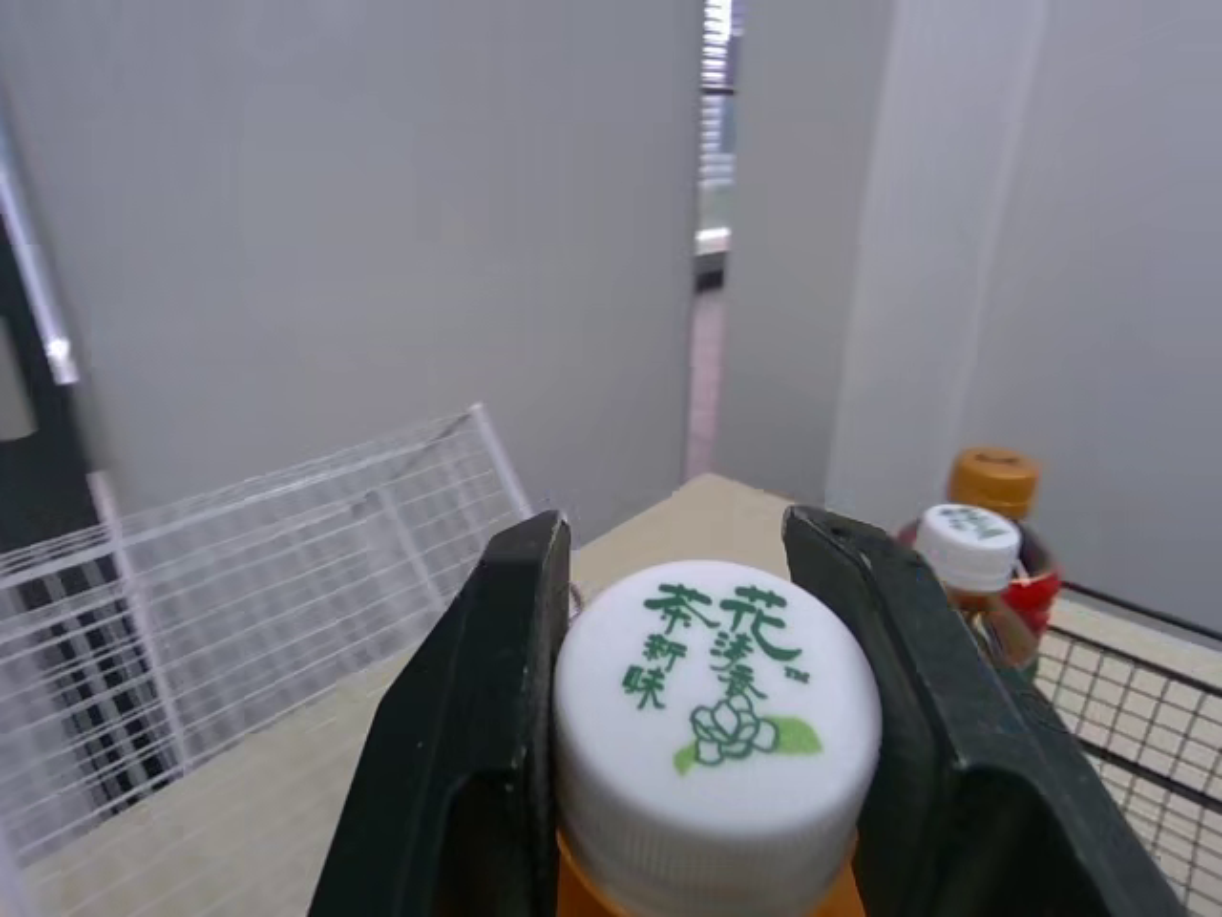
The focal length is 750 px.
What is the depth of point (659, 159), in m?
0.896
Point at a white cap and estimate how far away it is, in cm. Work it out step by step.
Location: (718, 715)
Edges: (556, 739), (879, 739)
Apparent span = 879 - 556 = 323 px
Physical span ≈ 2.8 cm
Distance = focal length × physical span / apparent span = 750 × 2.8 / 323 = 6.5 cm
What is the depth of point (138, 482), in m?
0.561
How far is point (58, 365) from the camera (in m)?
0.509
